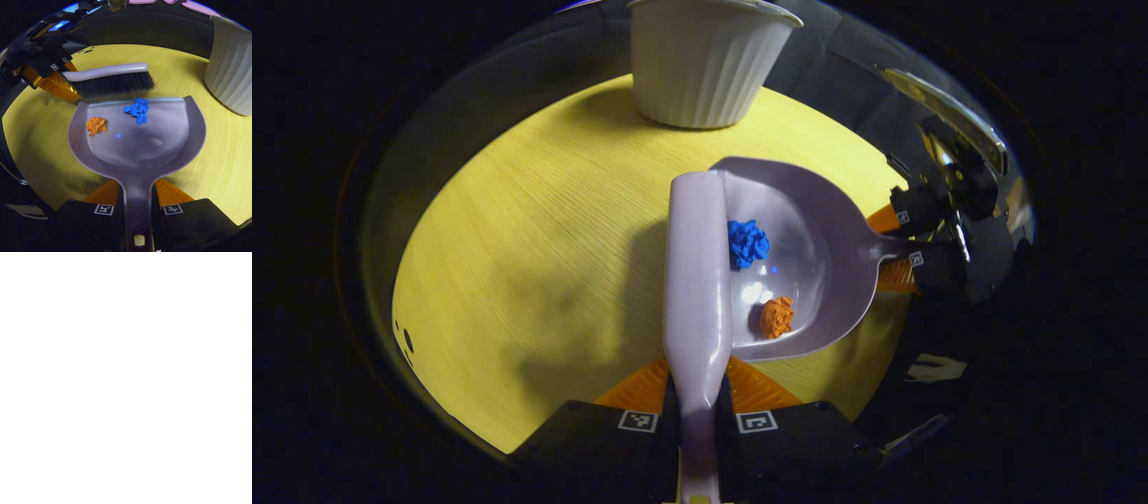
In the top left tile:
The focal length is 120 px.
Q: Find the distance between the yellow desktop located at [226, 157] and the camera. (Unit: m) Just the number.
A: 0.125
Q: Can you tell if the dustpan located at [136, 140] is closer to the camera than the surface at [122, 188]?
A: no
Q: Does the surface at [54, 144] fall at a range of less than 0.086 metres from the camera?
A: no
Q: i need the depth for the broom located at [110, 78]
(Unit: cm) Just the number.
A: 16.1
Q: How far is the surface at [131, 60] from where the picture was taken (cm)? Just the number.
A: 32.2
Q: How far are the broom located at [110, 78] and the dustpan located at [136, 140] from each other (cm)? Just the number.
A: 11.7
